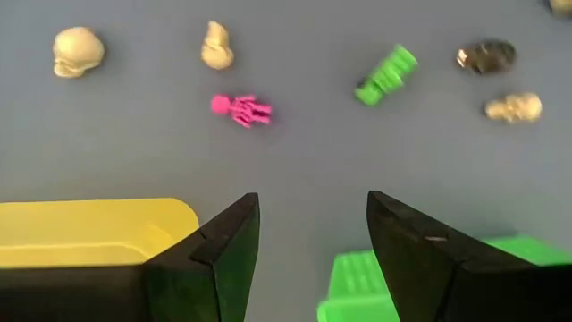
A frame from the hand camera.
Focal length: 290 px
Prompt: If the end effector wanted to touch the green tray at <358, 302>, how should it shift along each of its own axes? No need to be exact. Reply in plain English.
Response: Measured from the fingertips in the tool frame, the green tray at <358, 302> lies 3 cm to the right, 6 cm down and 1 cm forward.

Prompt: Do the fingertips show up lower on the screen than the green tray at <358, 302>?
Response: No.

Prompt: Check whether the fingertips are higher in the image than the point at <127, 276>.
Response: Yes.

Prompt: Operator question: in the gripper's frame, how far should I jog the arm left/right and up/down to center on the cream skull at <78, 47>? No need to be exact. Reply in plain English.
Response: To line the gripper up with the cream skull at <78, 47> in its own frame, it should move 12 cm to the left and 6 cm up.

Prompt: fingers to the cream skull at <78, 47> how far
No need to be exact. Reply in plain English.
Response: The distance separating the cream skull at <78, 47> from the fingertips is 16 cm.

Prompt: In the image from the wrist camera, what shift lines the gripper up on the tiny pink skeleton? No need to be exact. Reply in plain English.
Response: For a straight-on approach to the tiny pink skeleton, shift the end effector 3 cm to the left and 2 cm up.

